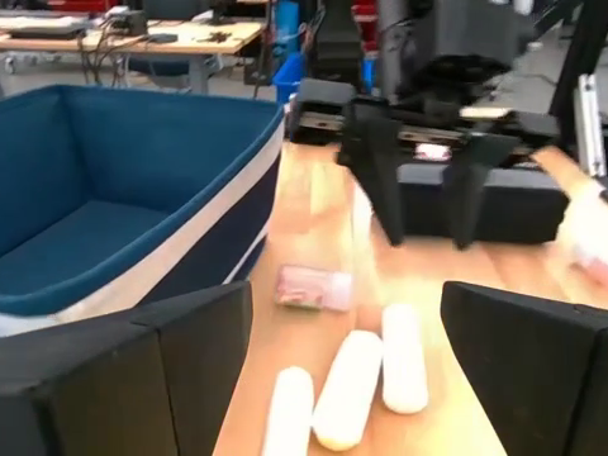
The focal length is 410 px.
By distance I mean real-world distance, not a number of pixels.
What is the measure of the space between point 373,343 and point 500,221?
0.684ft

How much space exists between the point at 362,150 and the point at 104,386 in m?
0.241

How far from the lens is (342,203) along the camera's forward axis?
0.493 metres

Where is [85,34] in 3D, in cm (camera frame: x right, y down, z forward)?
(-96.3, -85.2, 182.5)

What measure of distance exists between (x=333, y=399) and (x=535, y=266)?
25.6 centimetres

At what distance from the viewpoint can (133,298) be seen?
0.194 metres

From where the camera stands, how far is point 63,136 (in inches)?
17.69

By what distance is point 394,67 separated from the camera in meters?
0.273

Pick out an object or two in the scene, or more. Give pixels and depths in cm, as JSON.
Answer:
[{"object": "rolls", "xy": [347, 373], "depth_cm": 26.5}, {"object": "small pinkish packet", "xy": [313, 290], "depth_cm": 33.6}]

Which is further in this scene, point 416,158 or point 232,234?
point 416,158

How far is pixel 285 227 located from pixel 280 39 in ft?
6.988

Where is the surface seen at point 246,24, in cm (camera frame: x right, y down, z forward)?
(-29.9, -106.1, 214.9)

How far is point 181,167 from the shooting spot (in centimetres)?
45.0

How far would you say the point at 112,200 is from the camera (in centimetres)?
49.2

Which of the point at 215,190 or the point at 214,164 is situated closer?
the point at 215,190

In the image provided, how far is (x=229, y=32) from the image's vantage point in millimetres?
1945

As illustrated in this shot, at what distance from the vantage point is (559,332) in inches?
2.58

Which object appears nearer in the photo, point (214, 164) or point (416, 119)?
point (416, 119)
